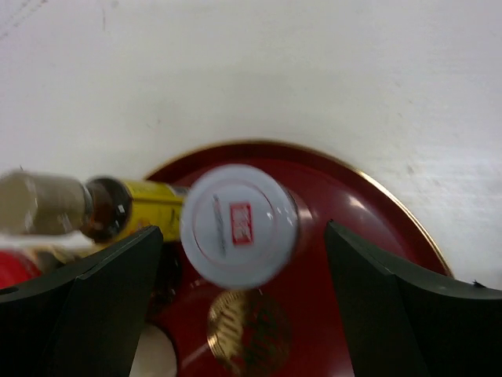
So how far away from us is the round red tray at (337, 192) in this picture? I need it in millimetres. No need to be exact.

236 mm

If the gripper were to line up with the round red tray, would it shift left or right?

right

How far must I push the gripper forward so the fingertips line up with the white-lidded jar at (241, 227)? I need it in millimetres. No need to be exact.

5 mm

